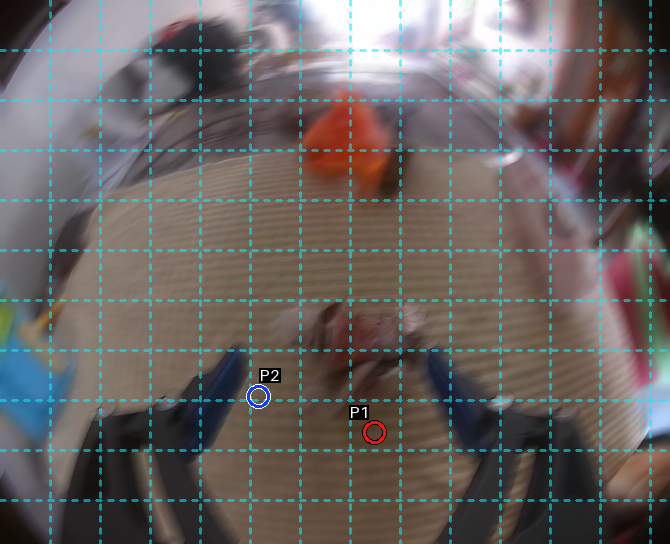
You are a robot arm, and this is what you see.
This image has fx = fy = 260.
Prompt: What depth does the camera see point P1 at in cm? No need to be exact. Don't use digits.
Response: Fifteen centimetres.

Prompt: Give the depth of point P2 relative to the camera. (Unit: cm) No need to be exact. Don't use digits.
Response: Seventeen centimetres.

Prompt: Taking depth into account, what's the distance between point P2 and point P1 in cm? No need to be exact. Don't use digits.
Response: Eight centimetres.

